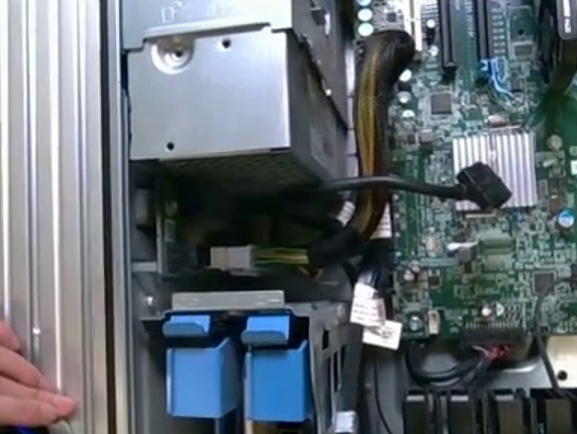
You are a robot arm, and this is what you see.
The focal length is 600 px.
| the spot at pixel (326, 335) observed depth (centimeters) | 24.0 |
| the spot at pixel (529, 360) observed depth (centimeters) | 33.8 |
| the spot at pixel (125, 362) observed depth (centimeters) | 21.7 |
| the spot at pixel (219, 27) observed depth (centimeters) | 22.3 |
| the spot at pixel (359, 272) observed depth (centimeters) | 30.4 |
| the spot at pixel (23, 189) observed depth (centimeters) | 43.5 |
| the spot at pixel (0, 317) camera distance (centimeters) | 42.9 |
